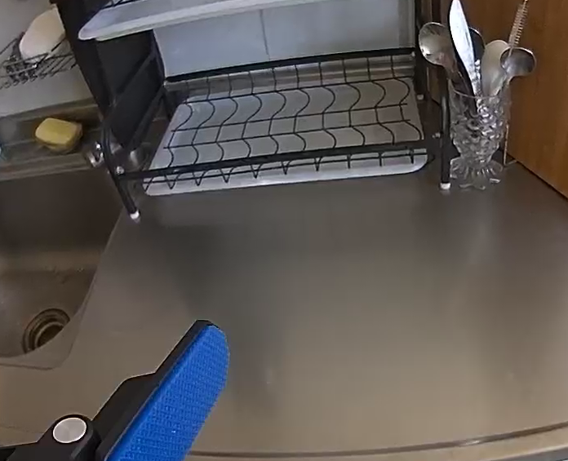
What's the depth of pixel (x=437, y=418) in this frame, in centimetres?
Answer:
The depth is 38.3 centimetres.
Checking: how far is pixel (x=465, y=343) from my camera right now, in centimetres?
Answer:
Close to 42.6 centimetres.
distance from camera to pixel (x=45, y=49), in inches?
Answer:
23.4 inches from the camera.
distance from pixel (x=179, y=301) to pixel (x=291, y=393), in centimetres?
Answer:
About 17.1 centimetres, straight-line.
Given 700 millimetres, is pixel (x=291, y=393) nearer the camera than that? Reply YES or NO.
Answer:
YES
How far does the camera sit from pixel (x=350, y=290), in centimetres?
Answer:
I'd say 50.0 centimetres.
